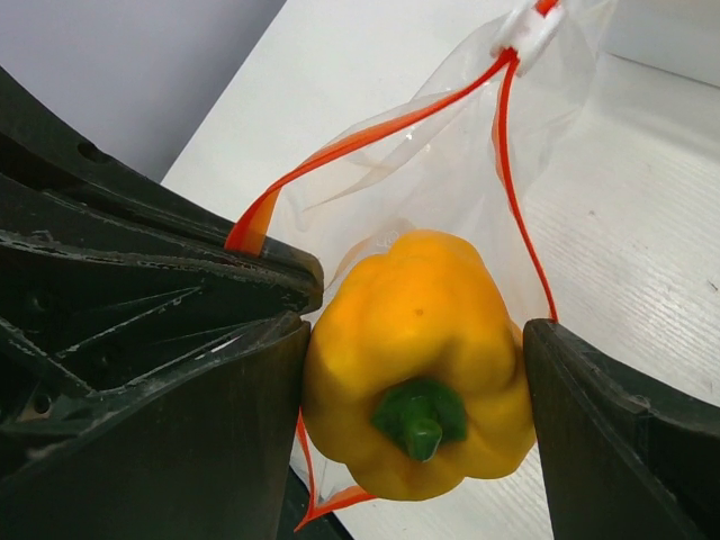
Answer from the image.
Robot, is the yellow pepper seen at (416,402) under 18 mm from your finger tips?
No
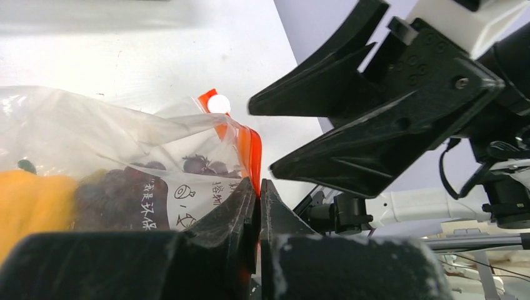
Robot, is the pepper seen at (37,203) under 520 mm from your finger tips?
Yes
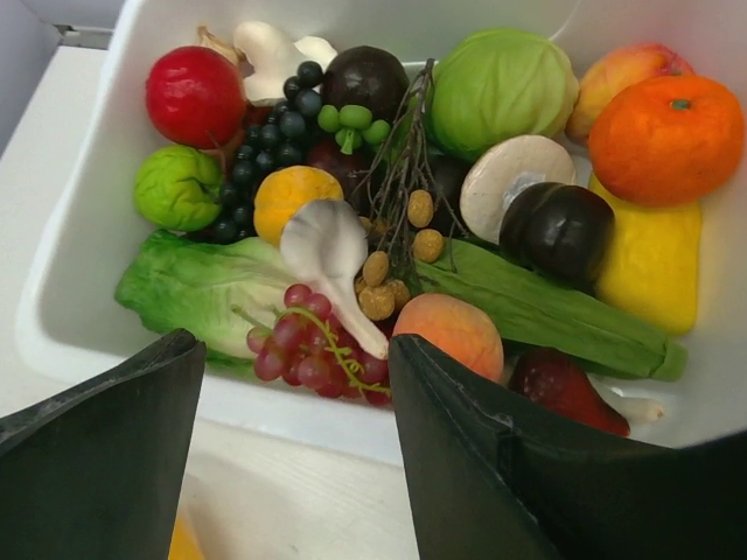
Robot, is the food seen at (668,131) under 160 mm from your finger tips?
No
